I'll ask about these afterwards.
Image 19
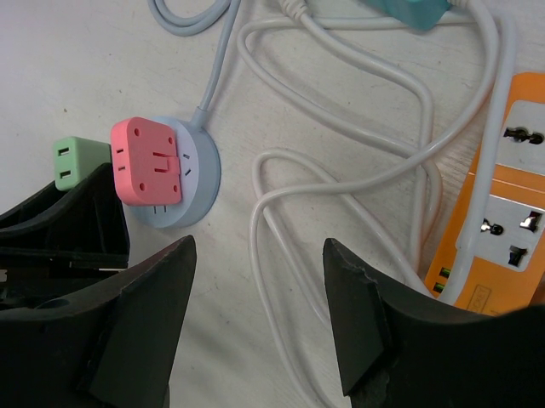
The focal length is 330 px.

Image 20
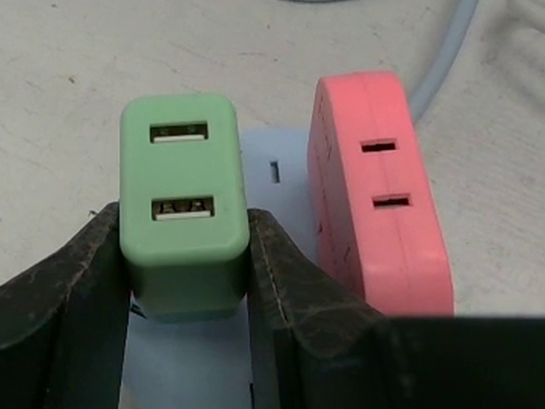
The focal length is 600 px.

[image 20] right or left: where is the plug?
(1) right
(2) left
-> 2
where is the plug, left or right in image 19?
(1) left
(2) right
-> 1
